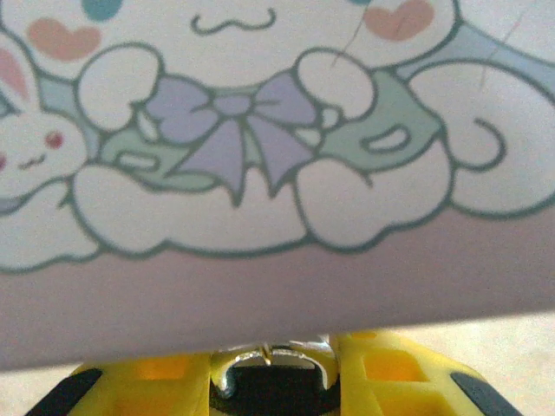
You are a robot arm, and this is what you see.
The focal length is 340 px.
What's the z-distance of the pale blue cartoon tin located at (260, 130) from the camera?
around 0.039 m

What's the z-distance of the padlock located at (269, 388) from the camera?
around 0.061 m

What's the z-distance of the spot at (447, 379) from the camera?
around 0.058 m

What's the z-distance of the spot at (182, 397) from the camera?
around 0.057 m

